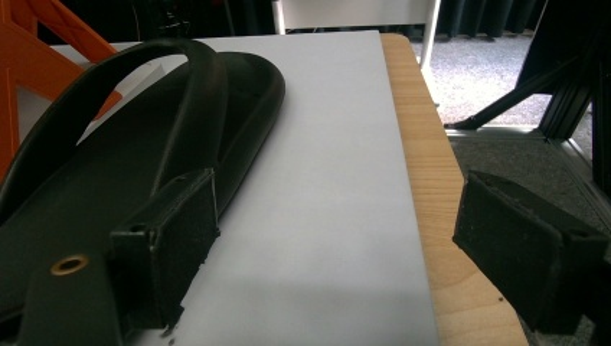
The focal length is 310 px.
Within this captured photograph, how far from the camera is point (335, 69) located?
30.8 centimetres

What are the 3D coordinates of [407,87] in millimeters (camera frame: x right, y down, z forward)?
(99, -83, 304)

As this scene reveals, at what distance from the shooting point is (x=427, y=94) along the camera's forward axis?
0.290m

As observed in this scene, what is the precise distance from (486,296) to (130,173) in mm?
187

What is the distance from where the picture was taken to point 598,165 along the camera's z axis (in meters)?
0.913

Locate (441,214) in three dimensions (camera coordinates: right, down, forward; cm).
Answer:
(8.0, 2.4, 18.3)

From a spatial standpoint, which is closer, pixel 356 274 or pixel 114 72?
pixel 356 274

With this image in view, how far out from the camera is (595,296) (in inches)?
2.49

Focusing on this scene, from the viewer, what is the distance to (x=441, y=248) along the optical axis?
16.6 cm

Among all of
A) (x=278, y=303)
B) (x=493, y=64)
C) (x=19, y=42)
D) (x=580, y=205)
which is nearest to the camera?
(x=278, y=303)

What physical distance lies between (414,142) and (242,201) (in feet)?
0.451

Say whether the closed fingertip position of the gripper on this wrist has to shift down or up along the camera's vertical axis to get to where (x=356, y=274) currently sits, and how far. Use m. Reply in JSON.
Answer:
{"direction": "down", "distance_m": 0.039}

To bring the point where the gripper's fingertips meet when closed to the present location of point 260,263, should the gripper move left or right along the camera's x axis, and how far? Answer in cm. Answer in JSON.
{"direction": "left", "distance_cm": 3.0}

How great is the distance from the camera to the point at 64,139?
172mm

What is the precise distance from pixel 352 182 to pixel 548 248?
124mm

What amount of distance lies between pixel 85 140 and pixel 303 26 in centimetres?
153.8

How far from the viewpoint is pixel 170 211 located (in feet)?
0.230

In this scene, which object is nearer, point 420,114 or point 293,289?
point 293,289

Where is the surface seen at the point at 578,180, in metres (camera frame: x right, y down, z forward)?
(0.882, 0.027, 1.002)

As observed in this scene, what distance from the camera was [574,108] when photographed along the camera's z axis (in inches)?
41.14

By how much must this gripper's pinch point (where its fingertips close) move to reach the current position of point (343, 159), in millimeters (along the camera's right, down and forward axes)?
(16, -15, 91)

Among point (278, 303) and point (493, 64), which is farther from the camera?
point (493, 64)

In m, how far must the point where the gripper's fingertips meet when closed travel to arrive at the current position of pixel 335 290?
0.051

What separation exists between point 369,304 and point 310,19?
63.20 inches

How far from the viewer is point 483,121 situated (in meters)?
1.194

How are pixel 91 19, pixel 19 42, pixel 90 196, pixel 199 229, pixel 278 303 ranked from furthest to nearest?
pixel 91 19, pixel 19 42, pixel 90 196, pixel 278 303, pixel 199 229

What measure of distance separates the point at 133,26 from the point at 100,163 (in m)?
1.585
